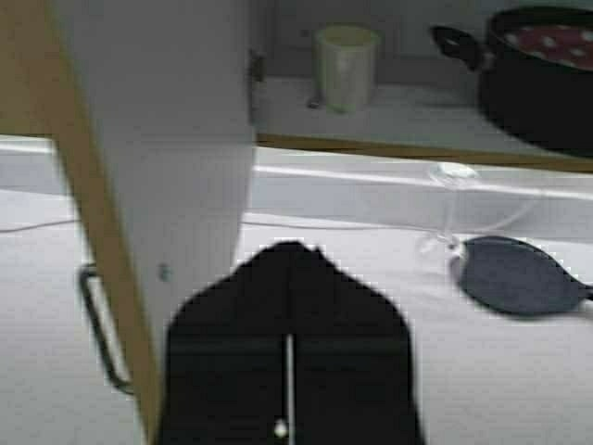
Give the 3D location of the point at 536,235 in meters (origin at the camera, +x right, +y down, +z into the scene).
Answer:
(0.419, -0.005, 1.079)

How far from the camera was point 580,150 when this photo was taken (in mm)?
665

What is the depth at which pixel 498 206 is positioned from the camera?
1.054 m

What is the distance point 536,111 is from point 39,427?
68.5 cm

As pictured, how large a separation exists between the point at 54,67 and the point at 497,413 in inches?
28.39

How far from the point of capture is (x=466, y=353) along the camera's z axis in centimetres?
85.5

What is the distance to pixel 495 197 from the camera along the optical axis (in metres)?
1.044

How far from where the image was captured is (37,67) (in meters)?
0.201

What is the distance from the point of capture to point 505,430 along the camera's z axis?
0.757 metres

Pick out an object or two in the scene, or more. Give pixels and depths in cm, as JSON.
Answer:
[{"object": "pot", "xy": [546, 78], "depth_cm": 65.6}, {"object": "pale cup", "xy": [347, 67], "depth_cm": 71.3}]

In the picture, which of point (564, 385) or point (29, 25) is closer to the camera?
point (29, 25)

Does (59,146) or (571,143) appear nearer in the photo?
(59,146)

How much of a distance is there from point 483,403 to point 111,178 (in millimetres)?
676

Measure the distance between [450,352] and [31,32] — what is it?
2.494 ft

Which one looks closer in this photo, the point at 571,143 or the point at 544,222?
the point at 571,143

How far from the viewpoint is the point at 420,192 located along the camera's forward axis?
1.042 m

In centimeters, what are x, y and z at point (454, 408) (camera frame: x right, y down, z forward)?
(20.0, 21.6, 78.1)

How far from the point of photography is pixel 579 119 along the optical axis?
0.662m
